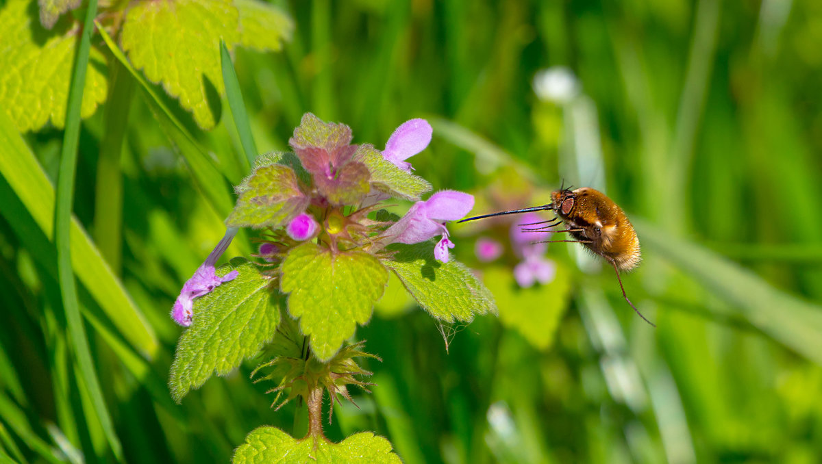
> What's the depth to the purple dead nettle flower at (202,282)? Reply in plain English.
10 centimeters from the camera.
> Depth reading at the hairy green leaf at (225,328)? Reply in plain English.
The camera is 10 centimeters from the hairy green leaf at (225,328).
